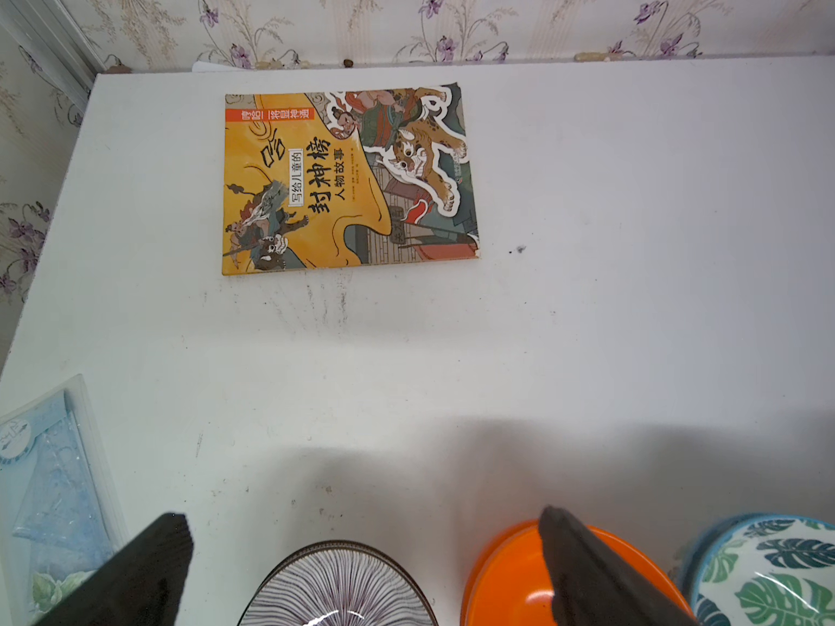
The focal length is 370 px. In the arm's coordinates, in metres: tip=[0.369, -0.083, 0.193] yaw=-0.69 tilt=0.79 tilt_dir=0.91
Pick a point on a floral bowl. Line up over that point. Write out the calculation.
Floral bowl: at (782, 581)
Going straight down, the gripper lands at: (372, 478)
Offset right in the image ≈ 0.240 m
Offset up in the image ≈ -0.051 m
Image right, in the arm's axes = (cos(yaw), sin(yaw)) = (cos(-0.69), sin(-0.69)) = (0.771, -0.637)
Image up, in the arm's axes = (-sin(yaw), cos(yaw)) = (0.637, 0.771)
Move = offset right × image right + offset up × image up = 0.240 × (0.771, -0.637) + (-0.051) × (0.637, 0.771) = (0.153, -0.192) m
Goal = tip + move = (0.369, -0.083) + (0.153, -0.192) = (0.522, -0.275) m
Distance to move = √(0.153² + (-0.192)²) = 0.246 m
Lined up before the move (within 0.02 m)? 0.246 ≥ 0.02, so no
